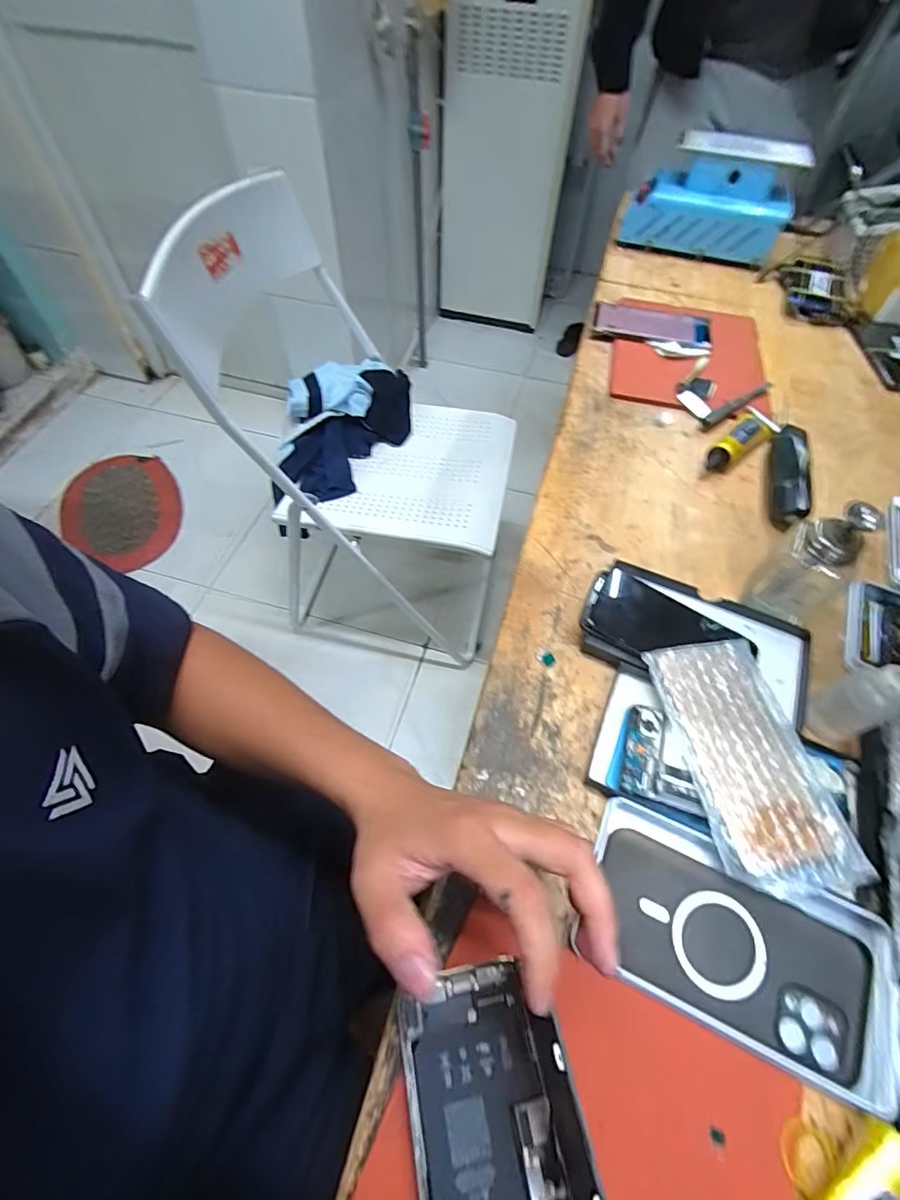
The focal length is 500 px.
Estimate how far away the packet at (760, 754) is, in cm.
36.6
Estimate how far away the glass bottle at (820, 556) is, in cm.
40.5
